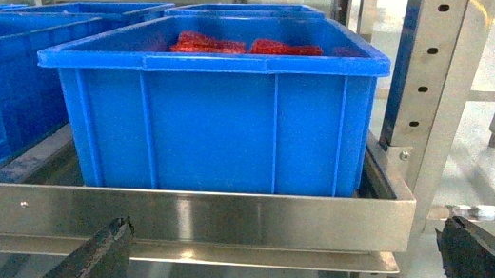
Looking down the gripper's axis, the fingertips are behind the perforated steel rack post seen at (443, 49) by 38 cm.
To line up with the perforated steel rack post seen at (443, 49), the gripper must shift right.
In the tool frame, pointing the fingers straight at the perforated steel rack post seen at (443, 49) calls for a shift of 22 cm to the right and 6 cm down.
